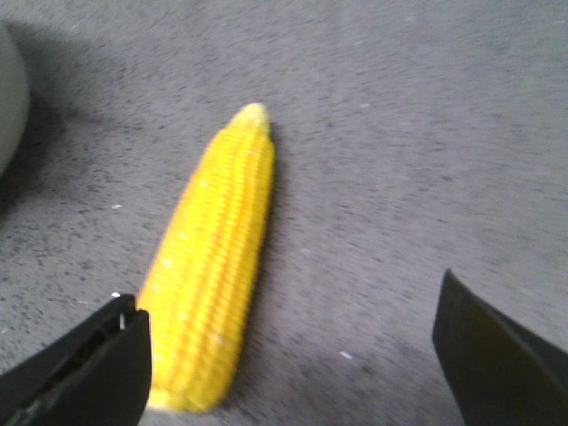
In the left-right direction, how far is the corn near [196, 292] from the fingers? A rough figure will do. Answer in a sentence.
Answer:
It's 4 centimeters to the left.
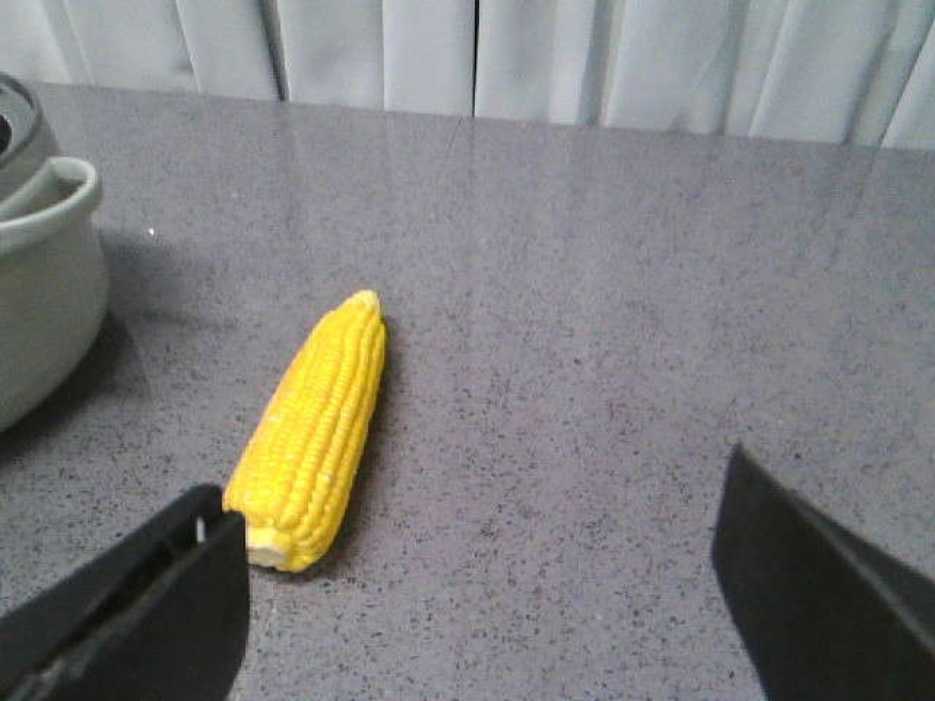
In the left-right direction, how far is the corn near [289, 482] from the fingers? A rough figure will do. Answer in a sentence.
Answer:
It's 8 centimeters to the left.
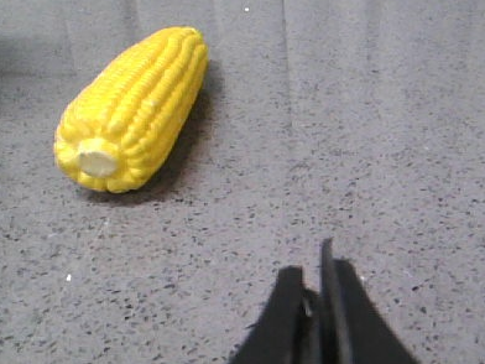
In the left-right direction, how far is the corn near [118, 130] from the fingers? A rough figure will do. Answer in a sentence.
Answer:
It's 9 centimeters to the left.
